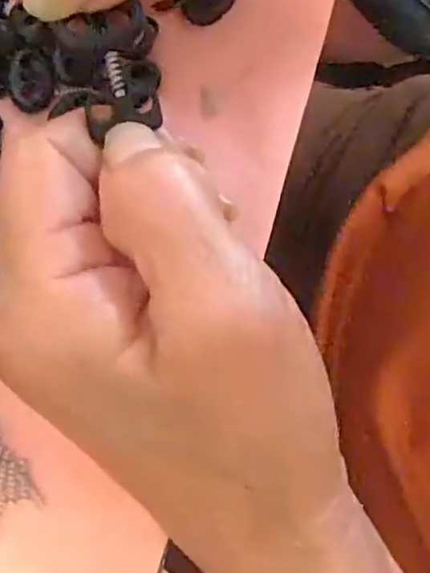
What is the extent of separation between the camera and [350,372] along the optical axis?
0.305 m

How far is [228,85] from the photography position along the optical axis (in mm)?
212

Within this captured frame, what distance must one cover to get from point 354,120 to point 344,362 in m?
0.172

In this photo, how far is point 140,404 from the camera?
12.2 cm

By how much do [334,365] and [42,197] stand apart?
208 mm

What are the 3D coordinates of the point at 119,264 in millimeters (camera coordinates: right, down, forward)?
(-20, -5, 131)

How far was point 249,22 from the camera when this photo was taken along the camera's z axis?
216mm

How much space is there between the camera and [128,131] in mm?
143

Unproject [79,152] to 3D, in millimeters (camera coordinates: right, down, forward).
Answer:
(-31, -30, 140)

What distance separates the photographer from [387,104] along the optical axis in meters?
0.402

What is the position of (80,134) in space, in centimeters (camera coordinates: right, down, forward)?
(-3.1, -3.5, 14.1)

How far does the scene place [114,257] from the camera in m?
0.131

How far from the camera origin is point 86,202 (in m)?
0.136

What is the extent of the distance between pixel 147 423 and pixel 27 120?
4.80 inches

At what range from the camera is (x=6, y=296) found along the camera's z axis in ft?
0.416
